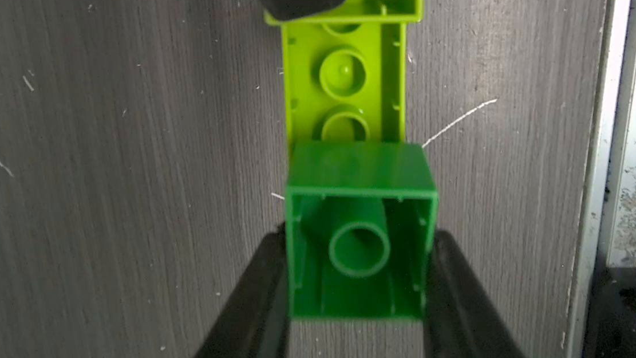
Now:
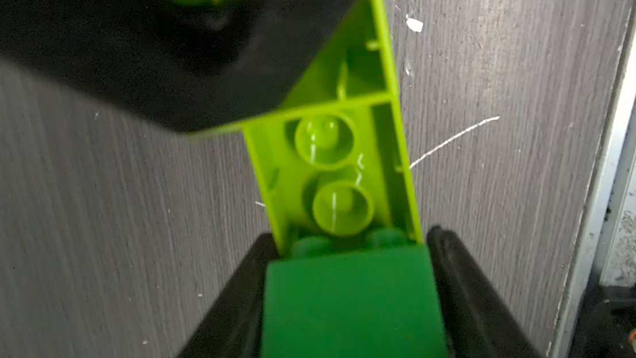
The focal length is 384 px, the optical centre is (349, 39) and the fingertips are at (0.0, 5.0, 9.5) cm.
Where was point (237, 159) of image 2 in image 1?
[255, 150]
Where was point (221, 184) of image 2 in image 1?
[239, 176]
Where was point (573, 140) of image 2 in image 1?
[567, 119]
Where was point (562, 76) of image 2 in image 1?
[551, 58]
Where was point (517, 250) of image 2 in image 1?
[524, 234]
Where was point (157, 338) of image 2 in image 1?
[174, 342]
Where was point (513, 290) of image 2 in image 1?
[523, 277]
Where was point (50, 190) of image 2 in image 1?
[78, 189]
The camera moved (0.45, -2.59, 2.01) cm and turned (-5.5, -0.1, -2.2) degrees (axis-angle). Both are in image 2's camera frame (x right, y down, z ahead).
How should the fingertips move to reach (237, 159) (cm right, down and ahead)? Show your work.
Match in image 1: (255, 150)
Lens distortion: small
With the camera's turn undone = (255, 150) rotated by (5.5, 0.1, 2.2) degrees = (254, 107)
Disparity in y = 107 - 159 = -52 px
Pixels from centre = 107 - 39 = 68 px
Depth = (focal length × move down - pixels from centre × move ahead) / disparity = (384 × (-2.59) - 68 × 2.01) / (-52) = (-994.56 - 136.68) / (-52) = -1131.24 / (-52) = 21.8 cm
Right of the camera ≈ -6.3 cm
Down from the camera ≈ 6.4 cm
From the fingertips = (right, down, depth) - fingertips = (-6.3, 6.4, 21.8) - (0.0, 5.0, 9.5) = (-6.3, 1.4, 12.3) cm
Would the fingertips close on that exact spot? no
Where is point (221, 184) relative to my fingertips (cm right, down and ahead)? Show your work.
Match in image 1: (239, 176)
Lens distortion: small
With the camera's turn undone = (239, 176) rotated by (5.5, 0.1, 2.2) degrees = (238, 132)
Disparity in y = 132 - 184 = -52 px
Pixels from centre = 132 - 39 = 93 px
Depth = (focal length × move down - pixels from centre × move ahead) / disparity = (384 × (-2.59) - 93 × 2.01) / (-52) = (-994.56 - 186.93) / (-52) = -1181.49 / (-52) = 22.7 cm
Right of the camera ≈ -7.6 cm
Down from the camera ≈ 8.0 cm
From the fingertips = (right, down, depth) - fingertips = (-7.6, 8.0, 22.7) - (0.0, 5.0, 9.5) = (-7.6, 3.0, 13.2) cm
Would the fingertips close on that exact spot? no
